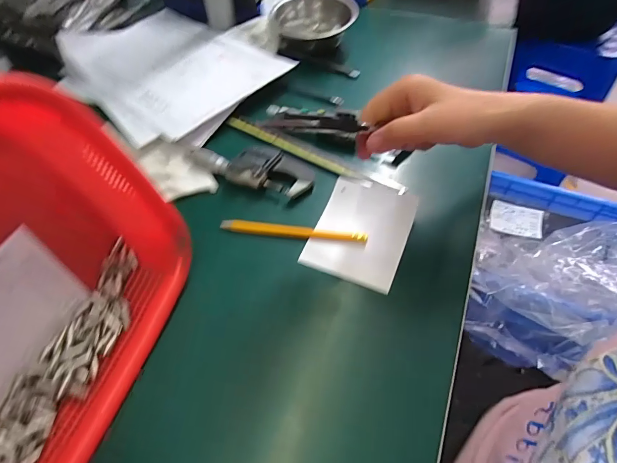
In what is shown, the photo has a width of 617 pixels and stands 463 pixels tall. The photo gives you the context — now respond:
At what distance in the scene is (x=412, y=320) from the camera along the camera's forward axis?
0.368m

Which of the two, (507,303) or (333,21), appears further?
(507,303)

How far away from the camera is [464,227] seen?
0.388 metres

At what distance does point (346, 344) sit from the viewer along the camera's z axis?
377mm

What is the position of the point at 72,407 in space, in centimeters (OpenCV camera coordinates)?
(-18.3, 13.6, 28.1)

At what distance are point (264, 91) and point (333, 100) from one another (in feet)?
0.307

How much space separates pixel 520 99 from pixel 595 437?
0.228 metres

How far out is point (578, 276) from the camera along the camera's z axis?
598 millimetres

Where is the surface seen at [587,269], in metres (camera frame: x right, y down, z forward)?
(0.437, 0.060, 0.596)

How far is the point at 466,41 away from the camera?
0.626 meters

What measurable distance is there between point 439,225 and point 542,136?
121 mm

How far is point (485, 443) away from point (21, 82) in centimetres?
44.6

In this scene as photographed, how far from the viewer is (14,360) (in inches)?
10.75

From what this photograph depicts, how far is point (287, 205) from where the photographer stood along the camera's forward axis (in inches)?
16.09

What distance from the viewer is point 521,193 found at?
843 mm

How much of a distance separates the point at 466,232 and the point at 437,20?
0.418 meters

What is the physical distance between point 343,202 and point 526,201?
25.32 inches

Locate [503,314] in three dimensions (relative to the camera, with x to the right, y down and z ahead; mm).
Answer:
(332, 141, 644)

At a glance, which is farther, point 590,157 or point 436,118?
point 590,157

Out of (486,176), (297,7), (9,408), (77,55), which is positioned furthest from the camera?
(297,7)

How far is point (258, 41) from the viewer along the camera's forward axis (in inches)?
22.22

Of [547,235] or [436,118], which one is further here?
[547,235]

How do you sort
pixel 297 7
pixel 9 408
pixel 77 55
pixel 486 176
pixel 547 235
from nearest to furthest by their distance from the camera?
pixel 9 408
pixel 486 176
pixel 77 55
pixel 297 7
pixel 547 235
